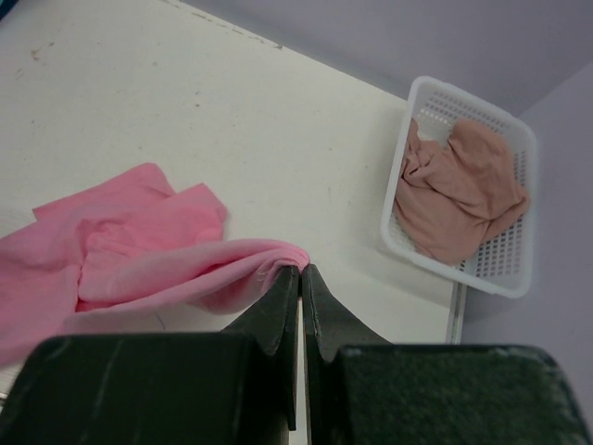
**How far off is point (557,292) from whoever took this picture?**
About 514 mm

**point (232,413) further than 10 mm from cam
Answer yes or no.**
Yes

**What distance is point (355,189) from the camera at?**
About 657 mm

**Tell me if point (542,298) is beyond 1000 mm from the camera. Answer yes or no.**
No

